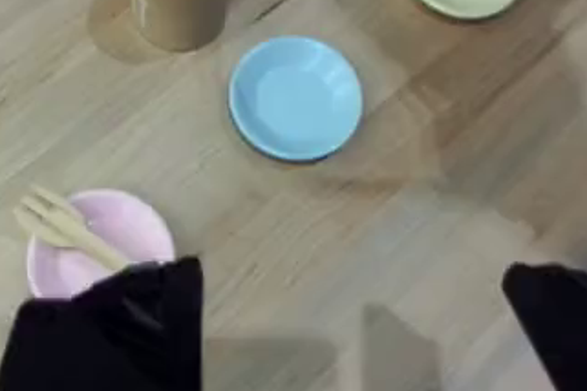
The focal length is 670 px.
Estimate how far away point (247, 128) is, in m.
0.385
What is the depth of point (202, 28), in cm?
38.7
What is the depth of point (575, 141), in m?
0.408
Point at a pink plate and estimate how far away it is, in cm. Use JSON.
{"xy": [127, 223], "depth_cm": 36.9}
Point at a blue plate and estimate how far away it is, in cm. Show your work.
Position in the image: (297, 105)
Edge pixels: (229, 99), (361, 99)
Size in pixels = 361 - 229 = 132 px
True size ≈ 7.9 cm
Depth = focal length * true size / size in pixels = 670 * 7.9 / 132 = 40.1 cm
